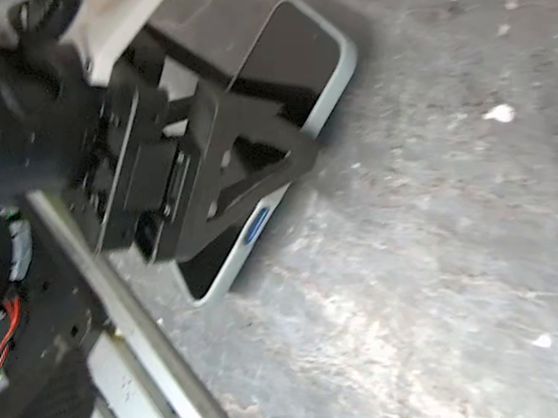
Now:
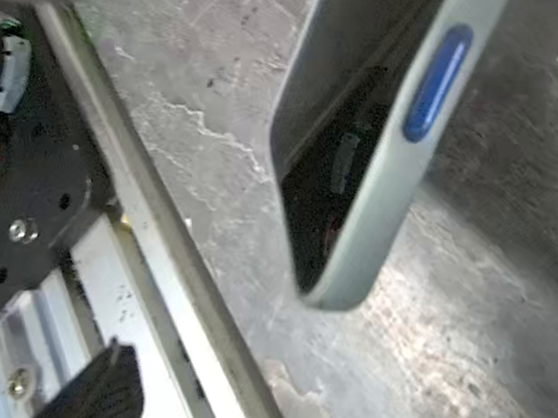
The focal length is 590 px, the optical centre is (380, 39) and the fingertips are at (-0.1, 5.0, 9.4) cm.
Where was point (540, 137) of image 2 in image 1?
[351, 214]
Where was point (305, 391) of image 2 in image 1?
[246, 406]
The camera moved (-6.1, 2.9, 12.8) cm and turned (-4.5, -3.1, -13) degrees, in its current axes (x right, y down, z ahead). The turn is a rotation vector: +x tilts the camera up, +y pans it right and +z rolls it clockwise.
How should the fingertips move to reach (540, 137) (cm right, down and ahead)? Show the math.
Same point in image 1: (351, 214)
Lens distortion: small
Without the rotation = (351, 214) rotated by (4.5, 3.1, 13) degrees = (350, 157)
Parallax in x = 350 − 540 = -190 px
Pixels from centre = 350 − 380 = -30 px
Depth = (focal length × move right − pixels from centre × move ahead) ÷ parallax = (590 × (-6.1) − (-30) × 12.8) ÷ (-190) = (-3599 − (-384)) ÷ (-190) = -3215 ÷ (-190) = 16.9 cm
Right of the camera ≈ 4.6 cm
Down from the camera ≈ 2.6 cm
Offset = (right, down, depth) − fingertips = (4.6, 2.6, 16.9) − (-0.1, 5.0, 9.4) = (4.7, -2.4, 7.5) cm
Would the fingertips close on that exact spot? no
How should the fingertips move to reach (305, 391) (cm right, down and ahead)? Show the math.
Same point in image 1: (246, 406)
Lens distortion: small, but non-square pixels can throw off triangulation
Depth by eye ≈ 18.2 cm
Right of the camera ≈ -2.3 cm
Down from the camera ≈ 10.2 cm
Offset = (right, down, depth) − fingertips = (-2.3, 10.2, 18.2) − (-0.1, 5.0, 9.4) = (-2.2, 5.2, 8.8) cm
Would the fingertips close on that exact spot? no
